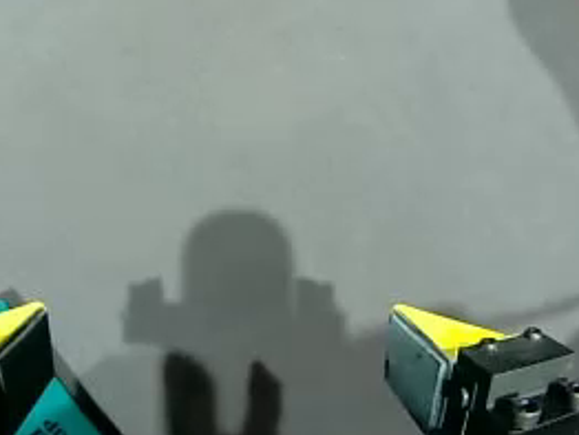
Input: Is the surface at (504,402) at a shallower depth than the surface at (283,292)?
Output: yes
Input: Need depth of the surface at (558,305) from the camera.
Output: The depth is 33.9 centimetres.
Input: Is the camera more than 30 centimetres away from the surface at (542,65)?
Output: yes
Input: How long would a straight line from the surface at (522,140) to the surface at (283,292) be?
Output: Looks like 23.2 centimetres.
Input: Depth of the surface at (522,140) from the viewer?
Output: Looks like 35.5 centimetres.
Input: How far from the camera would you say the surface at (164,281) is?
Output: 29.0 centimetres.
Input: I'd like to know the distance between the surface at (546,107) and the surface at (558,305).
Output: I get 17.2 centimetres.
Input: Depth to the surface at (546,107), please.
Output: 36.5 centimetres or so.
